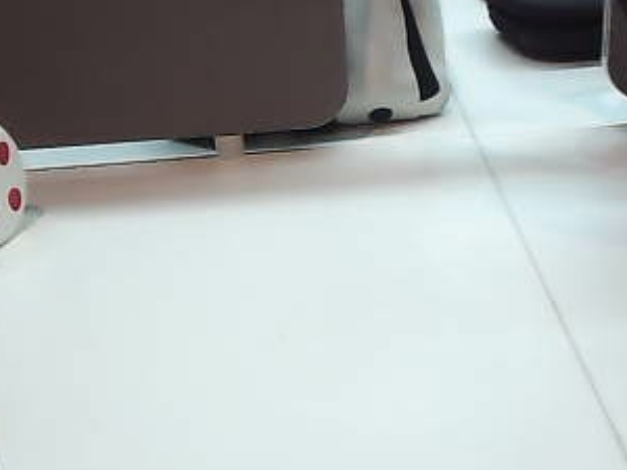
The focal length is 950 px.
[request] How much distance separates the camera from the spot at (523, 97)? [millimeters] A rough figure will do. Write numbers in words.
[reply] Eight hundred seventy-six millimetres.
[request] How far from the camera would you say the spot at (607, 134) is? [millimeters] A rough figure will do. Write numbers in words.
[reply] Seven hundred fifty-nine millimetres.
[request] Depth estimate for the spot at (264, 385), please. [millimeters] A rough figure will do. Write numbers in words.
[reply] Four hundred fifty-five millimetres.
[request] Could you tell me how far apart the spot at (607, 134) and the spot at (523, 97) really are? [millimeters] A rough figure will do. Write numbers in words.
[reply] One hundred thirty-two millimetres.
[request] how much further is the spot at (299, 26) than the spot at (115, 404) from the cam
[millimeters] A rough figure will do. Write numbers in words.
[reply] Two hundred seventy-five millimetres.
[request] Please report the distance between the lens and the spot at (617, 468). [millimeters] A rough figure will do. Write numbers in words.
[reply] Three hundred seventy-nine millimetres.
[request] Need depth of the spot at (174, 445) from the camera. [millimeters] A rough figure will do. Write numbers in words.
[reply] Four hundred fourteen millimetres.
